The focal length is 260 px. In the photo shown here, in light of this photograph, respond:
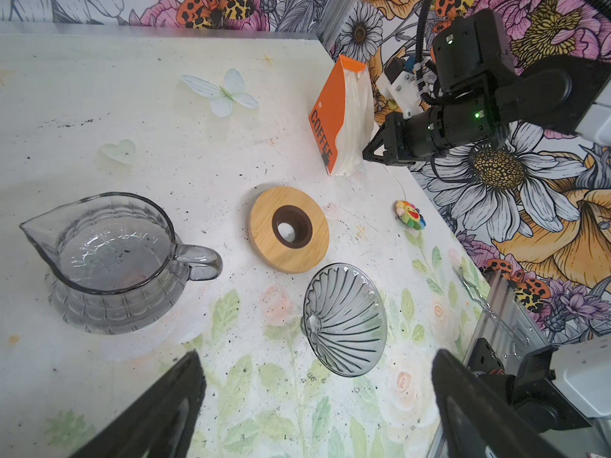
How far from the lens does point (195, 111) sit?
0.39 meters

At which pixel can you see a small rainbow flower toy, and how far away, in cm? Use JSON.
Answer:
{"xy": [410, 214], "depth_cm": 51.0}

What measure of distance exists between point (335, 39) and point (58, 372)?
2.612 feet

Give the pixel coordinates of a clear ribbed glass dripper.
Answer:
[344, 319]

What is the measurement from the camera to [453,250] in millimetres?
568

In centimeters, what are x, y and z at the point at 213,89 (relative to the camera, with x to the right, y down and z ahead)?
(-14.8, -21.4, 42.2)

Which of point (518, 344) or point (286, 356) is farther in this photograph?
point (518, 344)

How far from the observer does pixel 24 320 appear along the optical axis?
235mm

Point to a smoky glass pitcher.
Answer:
[114, 258]

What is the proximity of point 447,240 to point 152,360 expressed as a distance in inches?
22.54

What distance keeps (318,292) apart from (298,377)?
10.1cm

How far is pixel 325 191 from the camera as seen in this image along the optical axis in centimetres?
45.1

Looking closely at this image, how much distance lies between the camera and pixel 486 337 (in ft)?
1.67

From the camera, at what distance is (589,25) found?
1.229 feet

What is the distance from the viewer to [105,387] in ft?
0.80

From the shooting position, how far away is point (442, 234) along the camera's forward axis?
1.869 feet

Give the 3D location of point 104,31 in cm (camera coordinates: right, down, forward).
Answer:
(-29.5, -27.2, 38.6)

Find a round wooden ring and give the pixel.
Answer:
(289, 230)

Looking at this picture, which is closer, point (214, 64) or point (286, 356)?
point (286, 356)

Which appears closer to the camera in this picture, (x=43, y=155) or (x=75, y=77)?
(x=43, y=155)

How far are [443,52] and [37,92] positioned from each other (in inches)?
18.37
